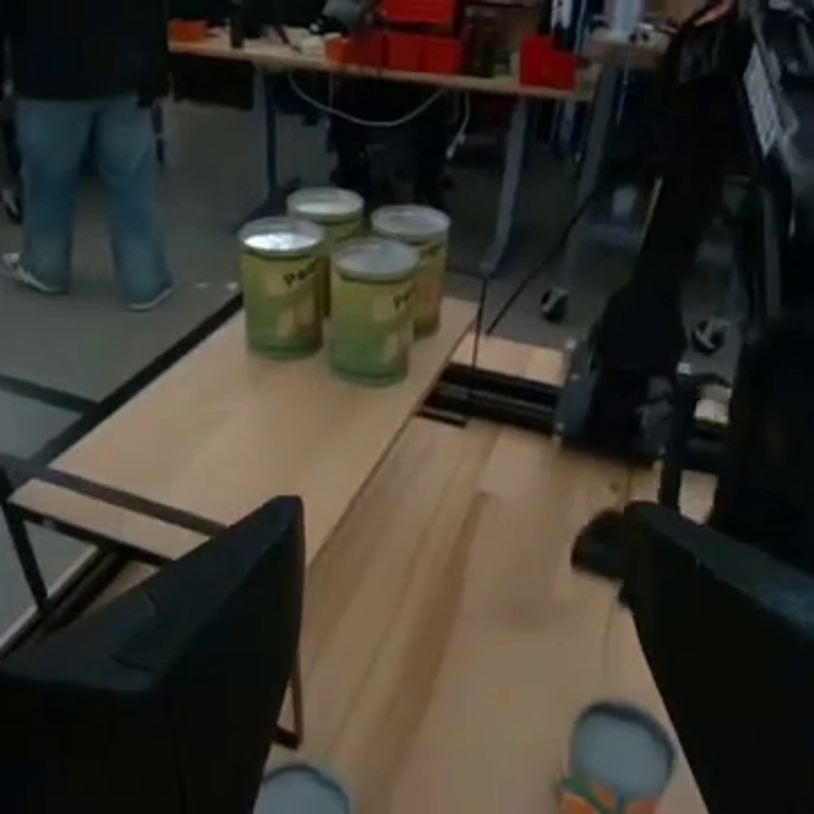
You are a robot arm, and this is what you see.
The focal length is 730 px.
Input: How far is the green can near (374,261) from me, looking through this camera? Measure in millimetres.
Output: 547 mm
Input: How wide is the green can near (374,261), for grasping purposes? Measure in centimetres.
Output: 6.0 cm
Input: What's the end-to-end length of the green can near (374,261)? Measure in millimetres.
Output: 112 mm
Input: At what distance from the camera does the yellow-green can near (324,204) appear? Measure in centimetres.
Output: 63.7 cm
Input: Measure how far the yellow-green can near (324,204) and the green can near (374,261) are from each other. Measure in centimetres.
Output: 12.3 cm
